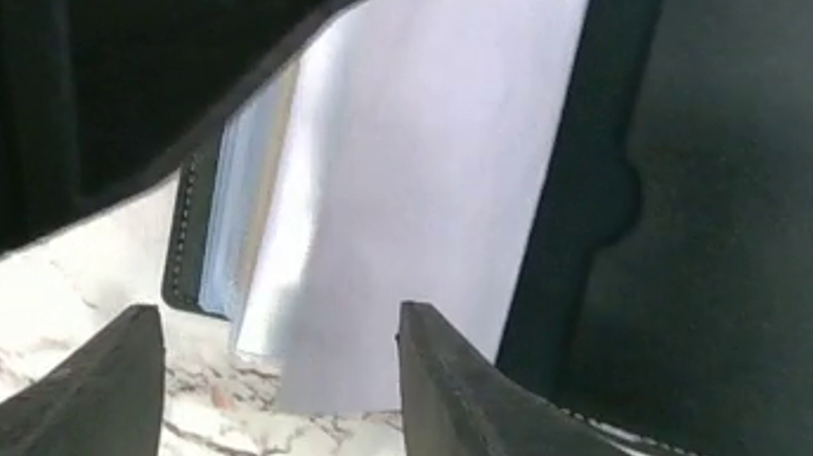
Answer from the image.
Q1. Would the hand remain short of the black card holder seen at <731, 239> following a 9 cm forward move along its axis?
A1. no

Q2. The black card holder seen at <731, 239>, left of the hand or right of it?
A2. right

